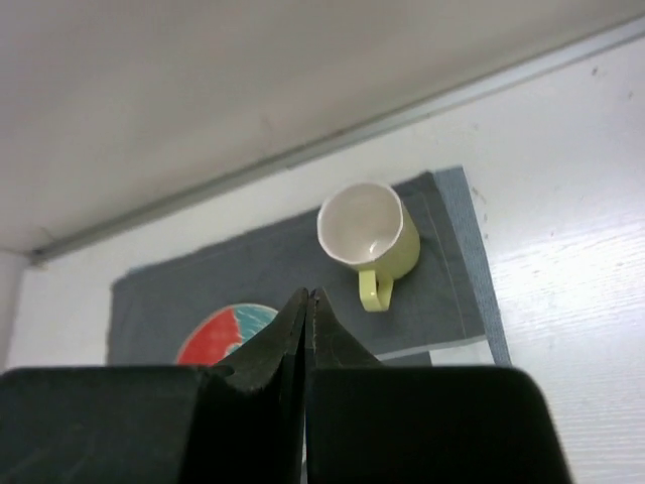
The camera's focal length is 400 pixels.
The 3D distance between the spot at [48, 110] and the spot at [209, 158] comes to 0.197 m.
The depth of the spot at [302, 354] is 0.088 m.
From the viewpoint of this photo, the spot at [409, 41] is 0.440 m away.
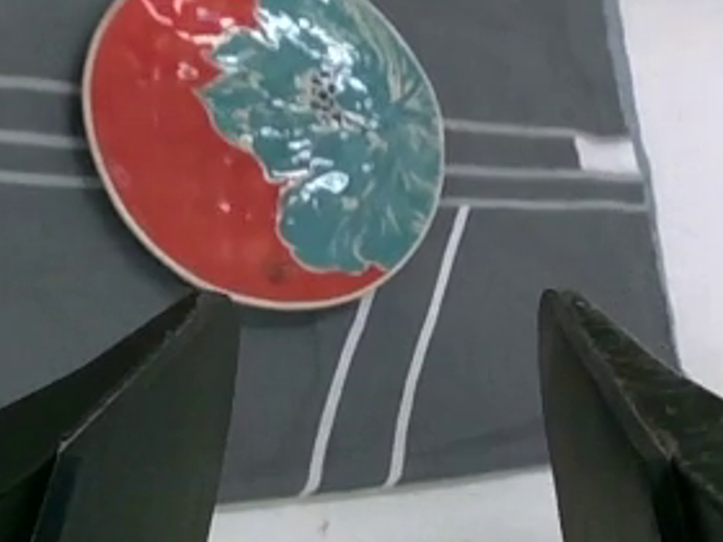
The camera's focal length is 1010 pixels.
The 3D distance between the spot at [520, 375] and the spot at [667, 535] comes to 0.554 m.
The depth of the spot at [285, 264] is 0.557 m.
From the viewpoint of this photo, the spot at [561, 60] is 0.701 m away.
